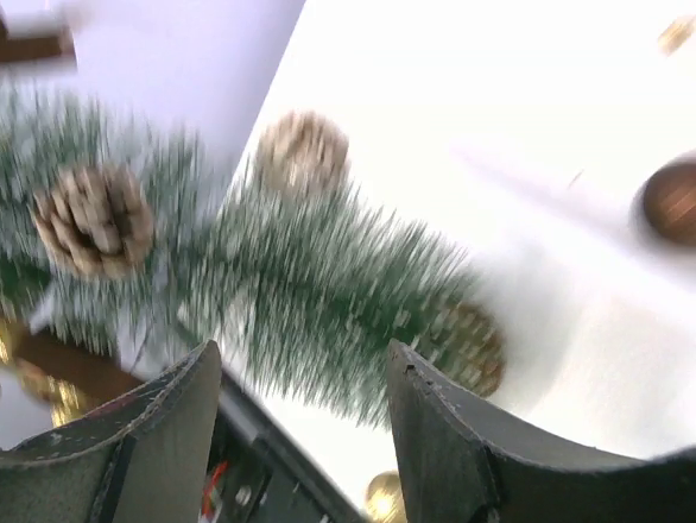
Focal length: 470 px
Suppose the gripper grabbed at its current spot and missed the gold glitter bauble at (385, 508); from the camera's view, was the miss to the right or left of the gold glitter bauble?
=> left
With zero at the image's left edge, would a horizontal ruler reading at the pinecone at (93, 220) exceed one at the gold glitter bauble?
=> no
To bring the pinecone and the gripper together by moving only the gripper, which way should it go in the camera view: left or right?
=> left
